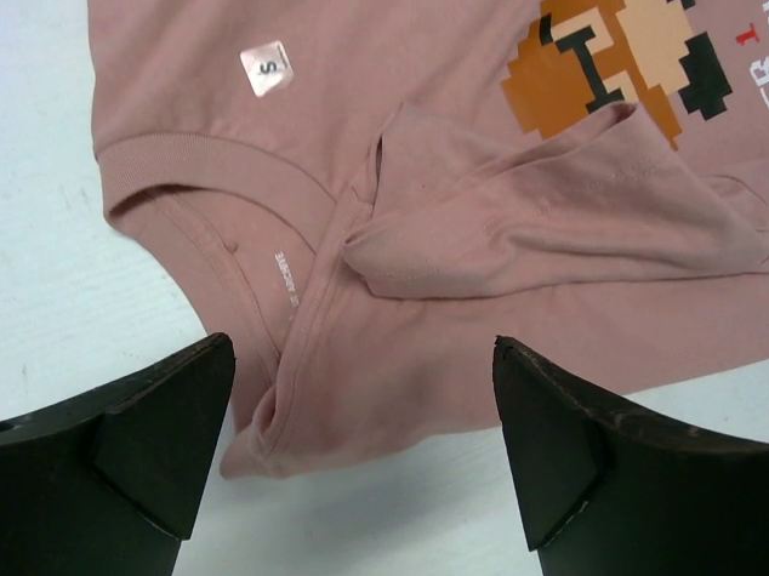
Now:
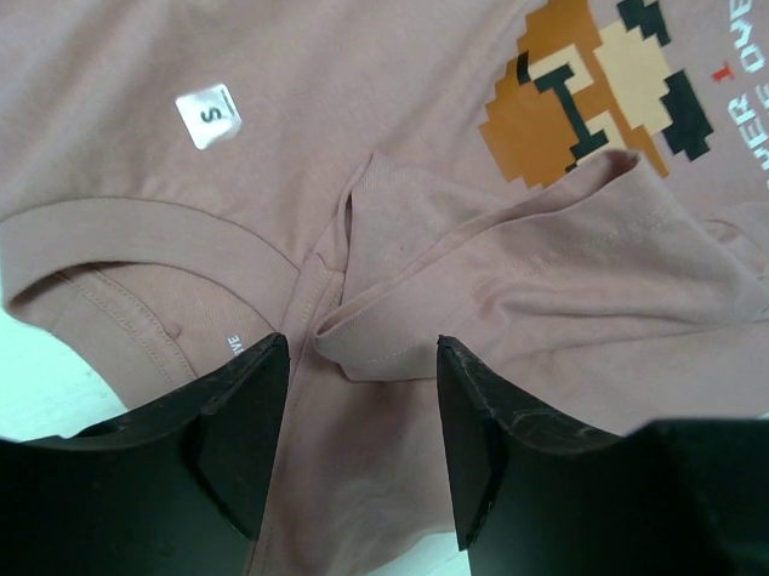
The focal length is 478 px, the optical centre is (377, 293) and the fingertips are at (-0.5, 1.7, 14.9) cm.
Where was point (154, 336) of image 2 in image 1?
[216, 250]
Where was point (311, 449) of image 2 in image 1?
[338, 347]
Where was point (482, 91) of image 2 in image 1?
[505, 50]
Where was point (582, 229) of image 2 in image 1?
[582, 173]
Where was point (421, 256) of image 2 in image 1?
[440, 193]
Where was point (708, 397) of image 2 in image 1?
[702, 338]
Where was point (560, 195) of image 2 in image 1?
[565, 142]
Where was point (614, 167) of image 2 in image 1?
[617, 118]
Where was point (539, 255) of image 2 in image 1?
[546, 197]
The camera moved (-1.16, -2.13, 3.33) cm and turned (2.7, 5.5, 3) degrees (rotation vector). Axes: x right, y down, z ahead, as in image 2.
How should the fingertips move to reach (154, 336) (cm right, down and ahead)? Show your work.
In image 1: (216, 250)
Lens distortion: small
Without the rotation = (216, 250) rotated by (-2.7, -5.5, -3) degrees = (162, 281)
Parallax in y = 281 − 336 = -55 px
Pixels from centre = 281 − 293 = -12 px
Depth = (focal length × move down − pixels from centre × move ahead) / parallax = (478 × (-2.13) − (-12) × 3.33) / (-55) = (-1018.14 − (-39.96)) / (-55) = -978.18 / (-55) = 17.8 cm
Right of the camera = (x − centre x) × depth / focal length = (154 − 377) × 17.8 / 478 = -8.3 cm
Down from the camera = (y − centre y) × depth / focal length = (336 − 293) × 17.8 / 478 = 1.6 cm
Offset = (right, down, depth) − fingertips = (-8.3, 1.6, 17.8) − (-0.5, 1.7, 14.9) = (-7.8, -0.1, 2.9) cm
Between the fingers? no
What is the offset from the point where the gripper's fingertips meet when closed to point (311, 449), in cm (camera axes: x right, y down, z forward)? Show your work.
In image 1: (338, 347)
Lens distortion: small
Without the rotation = (338, 347) rotated by (-2.7, -5.5, -3) degrees = (294, 374)
Parallax in y = 374 − 449 = -75 px
Pixels from centre = 374 − 293 = 81 px
Depth = (focal length × move down − pixels from centre × move ahead) / parallax = (478 × (-2.13) − 81 × 3.33) / (-75) = (-1018.14 − 269.73) / (-75) = -1287.87 / (-75) = 17.2 cm
Right of the camera = (x − centre x) × depth / focal length = (311 − 377) × 17.2 / 478 = -2.4 cm
Down from the camera = (y − centre y) × depth / focal length = (449 − 293) × 17.2 / 478 = 5.6 cm
Offset = (right, down, depth) − fingertips = (-2.4, 5.6, 17.2) − (-0.5, 1.7, 14.9) = (-1.9, 3.9, 2.3) cm
Between the fingers? no
